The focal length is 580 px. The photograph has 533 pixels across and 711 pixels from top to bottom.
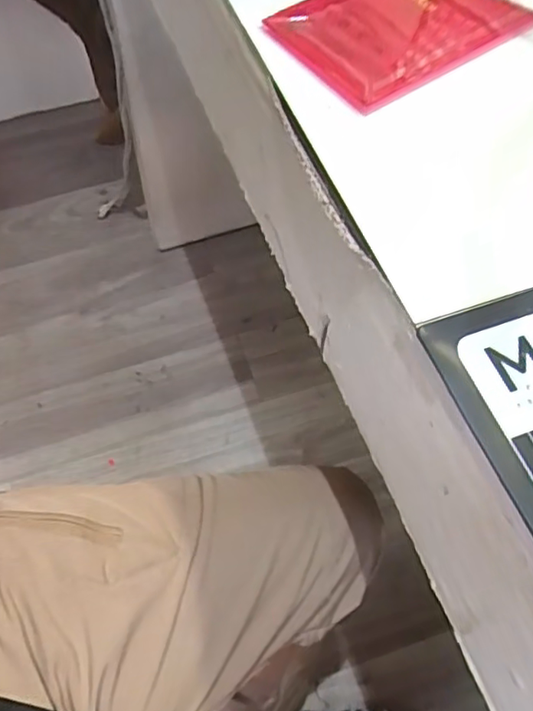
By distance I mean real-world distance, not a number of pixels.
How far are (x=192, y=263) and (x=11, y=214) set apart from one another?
0.418 meters

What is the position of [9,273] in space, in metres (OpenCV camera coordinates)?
(-0.532, -0.168, 1.177)

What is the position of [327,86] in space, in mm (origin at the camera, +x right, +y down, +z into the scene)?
(29, -130, 290)

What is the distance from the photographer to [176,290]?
1177mm

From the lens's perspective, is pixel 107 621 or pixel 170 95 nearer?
pixel 107 621

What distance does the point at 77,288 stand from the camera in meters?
1.161

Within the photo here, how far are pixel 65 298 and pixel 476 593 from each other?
1.052 meters

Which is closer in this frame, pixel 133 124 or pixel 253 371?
pixel 133 124

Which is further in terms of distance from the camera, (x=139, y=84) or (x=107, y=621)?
(x=139, y=84)

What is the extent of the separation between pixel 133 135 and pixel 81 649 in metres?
0.896

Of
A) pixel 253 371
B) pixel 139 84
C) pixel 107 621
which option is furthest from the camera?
pixel 253 371

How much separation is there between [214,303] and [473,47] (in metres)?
0.886

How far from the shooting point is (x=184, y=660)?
0.379 m

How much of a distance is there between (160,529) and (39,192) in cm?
112.4

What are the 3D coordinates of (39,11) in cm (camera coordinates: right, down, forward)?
(-40.9, -61.6, 104.6)

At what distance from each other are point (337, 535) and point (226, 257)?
860 mm

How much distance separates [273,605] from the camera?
432mm

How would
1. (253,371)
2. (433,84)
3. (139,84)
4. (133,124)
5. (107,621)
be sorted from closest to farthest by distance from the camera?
(433,84) < (107,621) < (139,84) < (133,124) < (253,371)

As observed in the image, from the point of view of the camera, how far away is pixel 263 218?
0.387 meters

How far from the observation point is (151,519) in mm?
406

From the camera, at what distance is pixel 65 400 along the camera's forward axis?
41.98 inches

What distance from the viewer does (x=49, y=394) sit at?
42.00 inches

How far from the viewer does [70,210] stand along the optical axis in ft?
4.097
